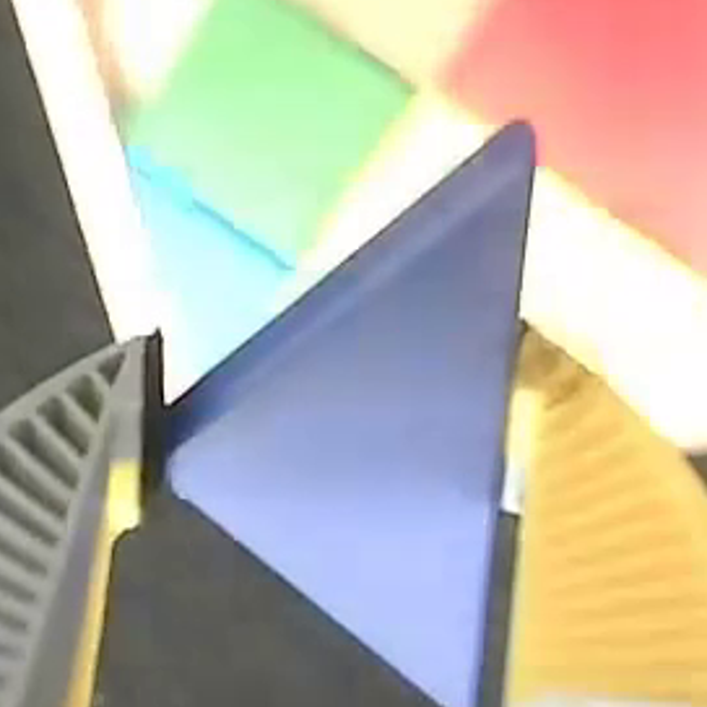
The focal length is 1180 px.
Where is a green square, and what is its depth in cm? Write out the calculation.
Location: (271, 110)
Edges: (202, 203), (324, 28)
Size in the image = √((324 - 202)² + (203 - 28)²) = 213 px
Actual size ≈ 3.5 cm
Depth = focal length × actual size / size in the image = 1180 × 3.5 / 213 = 19.4 cm
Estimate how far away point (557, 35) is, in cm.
16.6
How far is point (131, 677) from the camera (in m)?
0.24
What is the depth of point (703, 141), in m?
0.17
